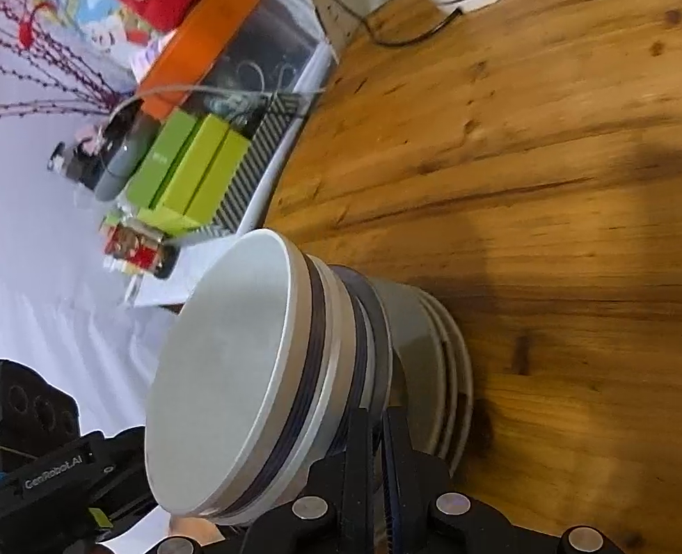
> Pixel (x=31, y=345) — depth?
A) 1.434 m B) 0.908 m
B
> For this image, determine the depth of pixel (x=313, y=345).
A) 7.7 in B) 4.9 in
B
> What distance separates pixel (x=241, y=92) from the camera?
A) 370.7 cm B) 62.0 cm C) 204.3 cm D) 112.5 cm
B
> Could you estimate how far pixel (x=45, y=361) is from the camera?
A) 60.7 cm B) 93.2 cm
B
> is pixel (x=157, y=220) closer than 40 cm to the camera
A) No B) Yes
A
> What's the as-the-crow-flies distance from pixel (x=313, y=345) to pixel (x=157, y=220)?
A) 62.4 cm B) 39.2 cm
A
